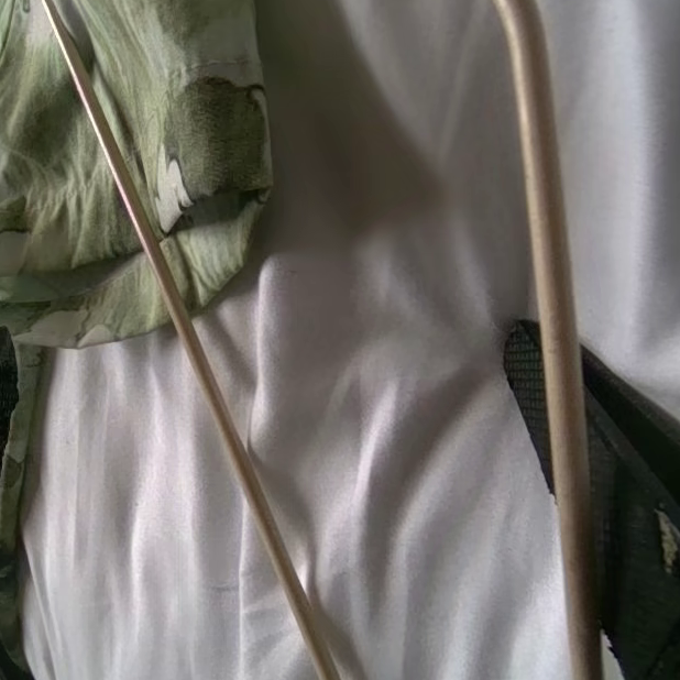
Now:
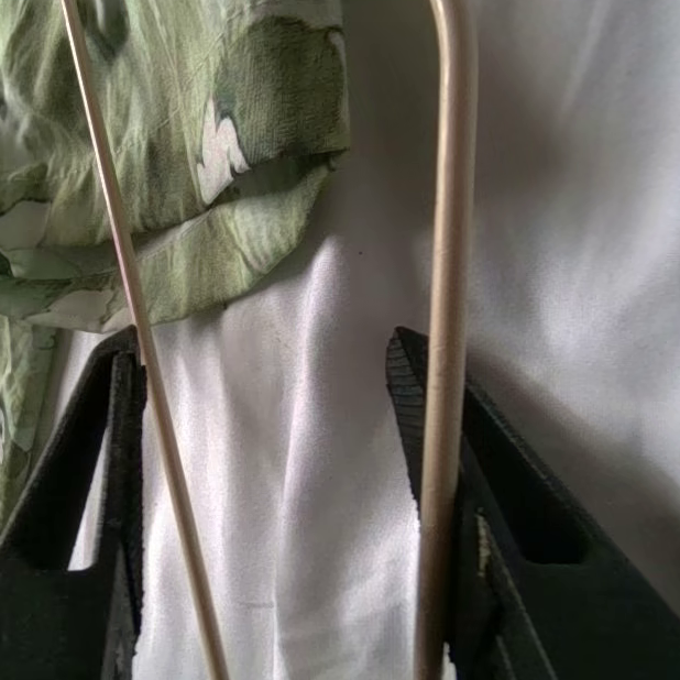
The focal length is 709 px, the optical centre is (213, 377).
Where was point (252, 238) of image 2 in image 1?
[205, 260]
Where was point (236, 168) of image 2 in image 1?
[182, 203]
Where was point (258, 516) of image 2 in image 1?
[221, 511]
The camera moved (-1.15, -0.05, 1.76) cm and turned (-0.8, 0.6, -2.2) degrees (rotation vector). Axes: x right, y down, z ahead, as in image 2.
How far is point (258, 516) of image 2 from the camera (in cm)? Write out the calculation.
Same point in image 1: (221, 511)
Lens distortion: small
Corrected for the turn = (221, 511) rotated by (0.8, -0.6, 2.2) degrees = (209, 501)
Disparity in x = 209 - 258 = -49 px
Pixels from centre = 209 - 213 = -4 px
Depth = (focal length * move right - pixels from centre * move ahead) / disparity = (709 * (-1.15) - (-4) * 1.76) / (-49) = (-815.35 - (-7.04)) / (-49) = -808.31 / (-49) = 16.5 cm
